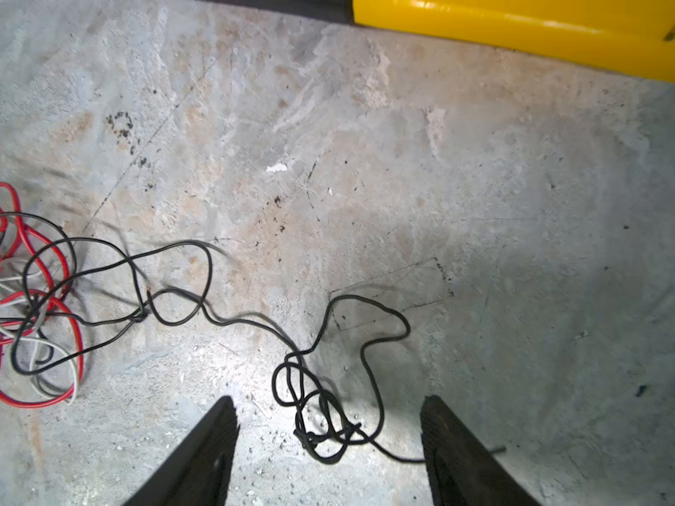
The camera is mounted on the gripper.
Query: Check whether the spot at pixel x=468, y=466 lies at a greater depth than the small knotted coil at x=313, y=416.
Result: No
